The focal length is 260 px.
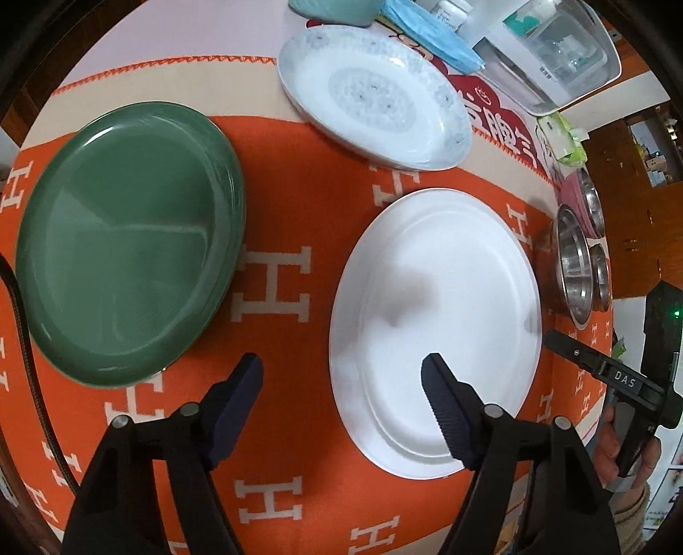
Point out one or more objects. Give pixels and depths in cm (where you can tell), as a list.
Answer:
- white plate (436, 299): 17.8 cm
- steel bowls (576, 265)
- patterned plate (372, 94): 18.0 cm
- orange cloth (290, 427): 14.0 cm
- green plate (128, 239): 11.4 cm

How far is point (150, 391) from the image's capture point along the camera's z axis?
114 mm

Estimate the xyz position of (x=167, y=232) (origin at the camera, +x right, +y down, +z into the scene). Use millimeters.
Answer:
(-97, -32, 122)

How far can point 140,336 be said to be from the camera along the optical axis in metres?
0.11

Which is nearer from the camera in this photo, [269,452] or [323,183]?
[269,452]

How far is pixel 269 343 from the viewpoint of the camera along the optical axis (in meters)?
0.14

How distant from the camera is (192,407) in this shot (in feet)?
0.23

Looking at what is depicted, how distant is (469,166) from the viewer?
219 millimetres

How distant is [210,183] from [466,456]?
0.553 ft

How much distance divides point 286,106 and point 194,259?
131 millimetres

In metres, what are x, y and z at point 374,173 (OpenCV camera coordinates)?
(0.025, -0.084, 0.177)

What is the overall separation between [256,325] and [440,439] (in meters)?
0.16

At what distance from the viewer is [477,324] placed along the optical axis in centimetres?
19.3

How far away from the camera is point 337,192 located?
0.17m

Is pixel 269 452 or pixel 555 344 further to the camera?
pixel 555 344

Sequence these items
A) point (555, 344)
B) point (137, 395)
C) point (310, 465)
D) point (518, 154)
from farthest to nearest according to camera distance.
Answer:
point (518, 154), point (555, 344), point (310, 465), point (137, 395)

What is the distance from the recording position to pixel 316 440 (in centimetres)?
14.4

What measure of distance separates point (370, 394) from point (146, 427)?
0.12 meters
